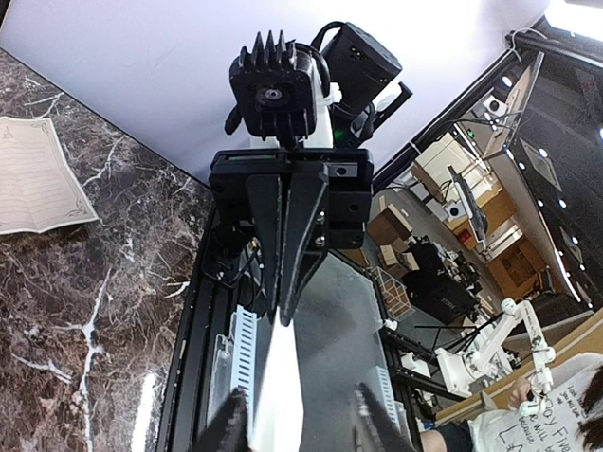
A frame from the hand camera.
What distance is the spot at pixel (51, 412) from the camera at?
Approximately 21.5 cm.

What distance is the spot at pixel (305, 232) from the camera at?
Approximately 16.5 cm.

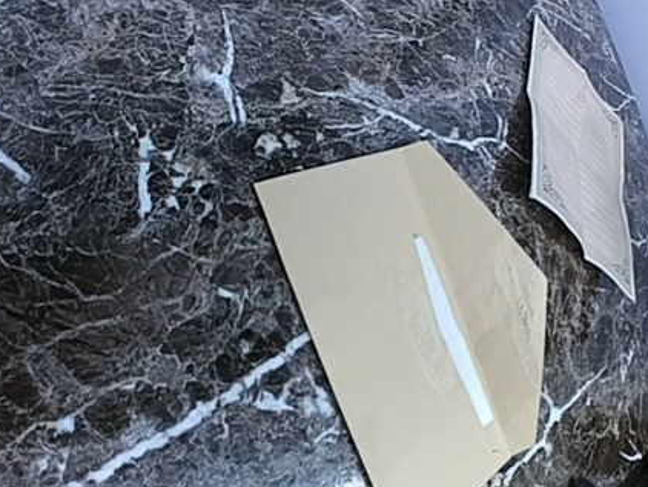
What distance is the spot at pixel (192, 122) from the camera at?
Approximately 25.0 cm.

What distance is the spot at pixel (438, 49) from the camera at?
Approximately 37.8 cm.

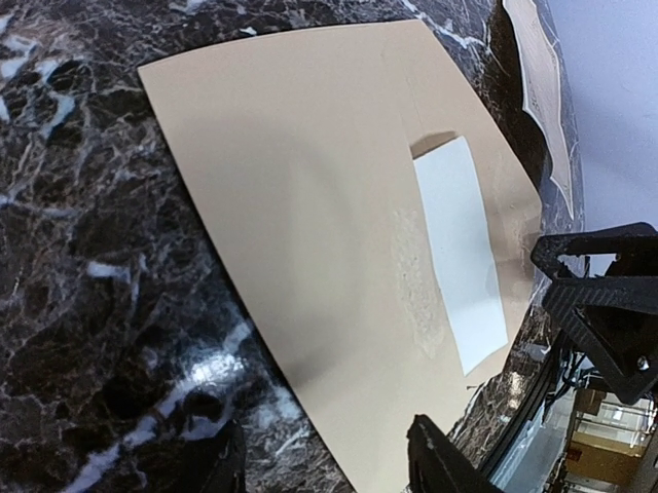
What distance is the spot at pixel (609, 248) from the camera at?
Approximately 14.2 cm.

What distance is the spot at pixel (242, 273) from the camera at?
Approximately 9.8 cm.

